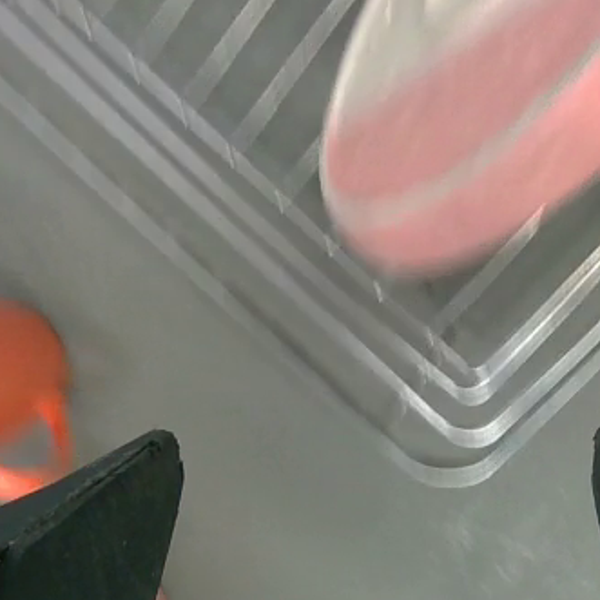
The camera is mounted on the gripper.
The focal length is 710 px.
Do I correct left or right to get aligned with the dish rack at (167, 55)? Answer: Easy: left.
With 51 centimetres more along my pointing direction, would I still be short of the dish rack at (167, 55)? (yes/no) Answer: No
